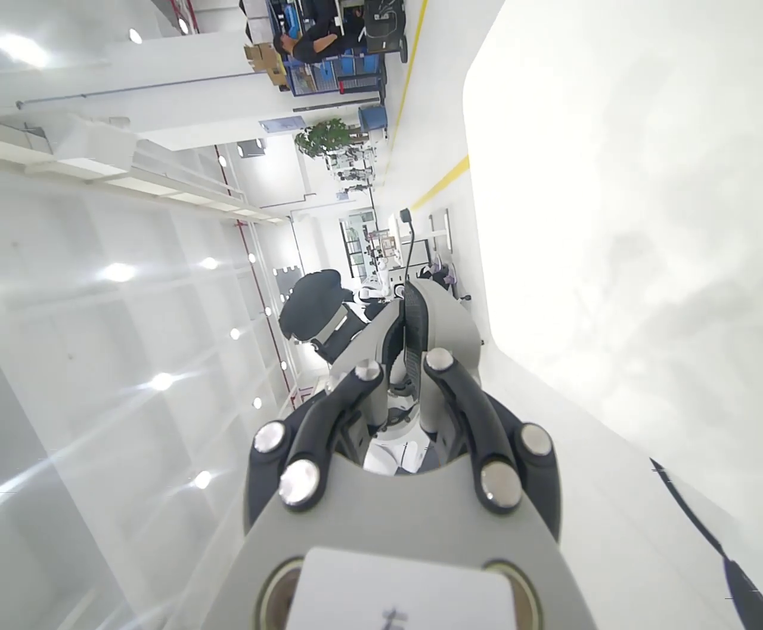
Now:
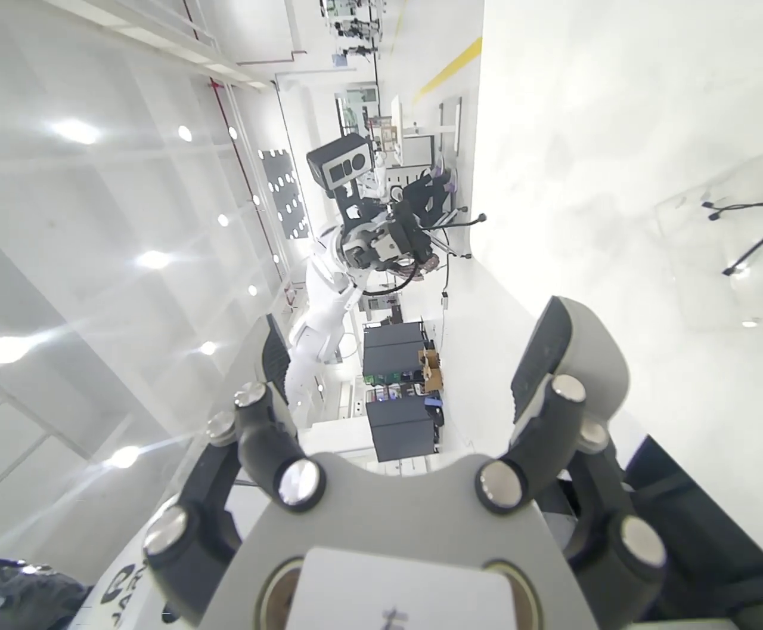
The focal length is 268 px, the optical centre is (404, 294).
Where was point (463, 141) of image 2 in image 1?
[455, 240]
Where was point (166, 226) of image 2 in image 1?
[179, 347]
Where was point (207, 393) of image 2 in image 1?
[193, 547]
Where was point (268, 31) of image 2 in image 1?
[286, 184]
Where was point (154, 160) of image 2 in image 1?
[179, 289]
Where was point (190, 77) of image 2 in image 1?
[220, 221]
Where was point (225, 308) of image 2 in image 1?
[225, 429]
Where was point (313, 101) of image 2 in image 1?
[321, 226]
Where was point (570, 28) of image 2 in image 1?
[561, 141]
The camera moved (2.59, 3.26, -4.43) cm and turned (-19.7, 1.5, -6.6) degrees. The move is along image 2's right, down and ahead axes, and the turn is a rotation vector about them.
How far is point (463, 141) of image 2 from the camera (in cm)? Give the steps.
Same point in image 1: (455, 240)
Lens distortion: small
Corrected for the turn = (455, 240) rotated by (19.7, -1.5, 6.6) degrees = (467, 140)
Disparity in x = 467 - 463 = 4 px, too small to triangulate
Depth ≈ 249.1 cm
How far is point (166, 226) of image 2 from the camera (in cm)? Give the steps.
Same point in image 1: (179, 347)
Lens distortion: small
Corrected for the turn = (179, 347) rotated by (19.7, -1.5, 6.6) degrees = (165, 227)
Disparity in x = 165 - 166 = -1 px, too small to triangulate
Depth ≈ 462.6 cm
